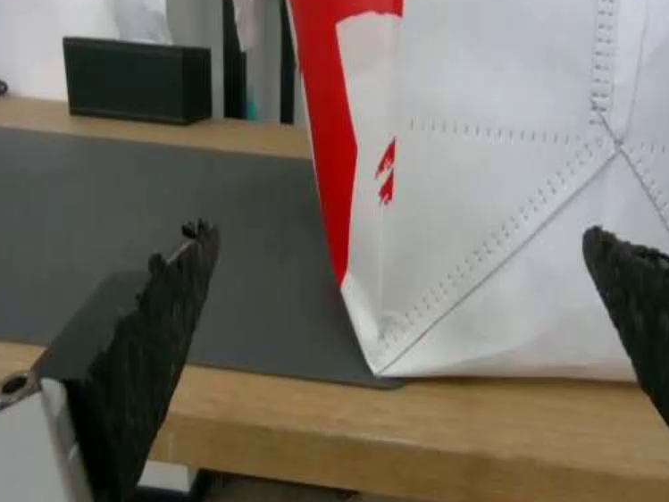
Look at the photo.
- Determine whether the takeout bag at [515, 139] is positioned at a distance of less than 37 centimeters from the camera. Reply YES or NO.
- YES.
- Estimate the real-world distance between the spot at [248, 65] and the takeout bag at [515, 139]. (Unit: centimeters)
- 95 centimeters.
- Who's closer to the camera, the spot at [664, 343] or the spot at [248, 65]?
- The spot at [664, 343].
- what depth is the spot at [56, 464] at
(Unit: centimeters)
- 6 centimeters.
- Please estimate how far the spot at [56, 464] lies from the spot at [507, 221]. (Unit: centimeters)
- 17 centimeters.
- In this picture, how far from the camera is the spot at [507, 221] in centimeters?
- 18 centimeters.
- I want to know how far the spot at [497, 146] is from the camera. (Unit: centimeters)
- 18 centimeters.
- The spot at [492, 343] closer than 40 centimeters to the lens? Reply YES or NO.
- YES.
